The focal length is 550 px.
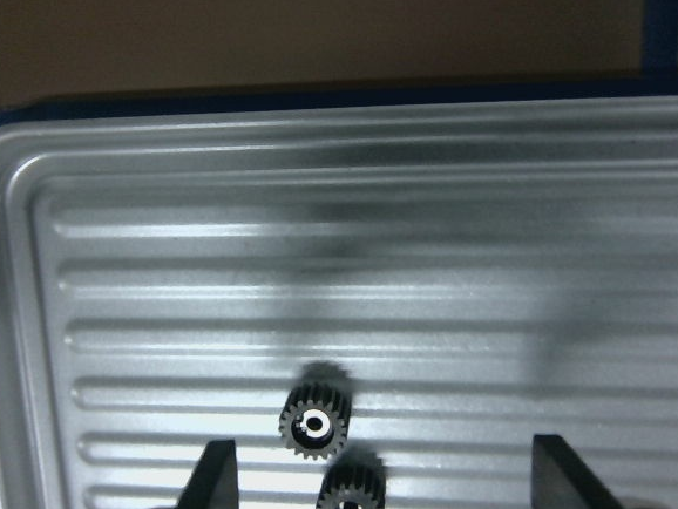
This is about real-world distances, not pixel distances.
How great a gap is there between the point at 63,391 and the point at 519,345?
0.15 meters

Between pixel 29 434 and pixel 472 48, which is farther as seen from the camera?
pixel 29 434

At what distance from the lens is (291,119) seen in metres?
0.16

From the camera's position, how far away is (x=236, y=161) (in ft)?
0.54

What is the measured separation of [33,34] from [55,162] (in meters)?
0.04

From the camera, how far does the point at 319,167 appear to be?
6.41 inches

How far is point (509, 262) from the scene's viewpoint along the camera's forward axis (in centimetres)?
16.2

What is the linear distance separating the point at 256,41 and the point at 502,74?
72mm

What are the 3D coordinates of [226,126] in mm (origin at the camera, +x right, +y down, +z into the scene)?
(-32, -37, 158)

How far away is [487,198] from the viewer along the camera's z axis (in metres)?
0.16

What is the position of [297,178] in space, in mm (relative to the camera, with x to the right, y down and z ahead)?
(-13, -23, 164)

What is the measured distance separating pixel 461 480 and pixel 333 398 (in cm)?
5.0

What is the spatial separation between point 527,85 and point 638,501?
0.434 ft

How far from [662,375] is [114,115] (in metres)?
0.18

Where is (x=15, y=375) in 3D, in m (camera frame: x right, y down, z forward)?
(-0.110, 0.041, 0.185)

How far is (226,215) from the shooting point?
6.64 inches

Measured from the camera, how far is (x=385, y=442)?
17.5 centimetres

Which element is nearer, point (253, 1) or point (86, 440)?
point (253, 1)

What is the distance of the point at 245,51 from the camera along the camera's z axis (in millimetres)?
162

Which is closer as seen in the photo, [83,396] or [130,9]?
[130,9]

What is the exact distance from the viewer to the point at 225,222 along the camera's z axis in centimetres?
16.9
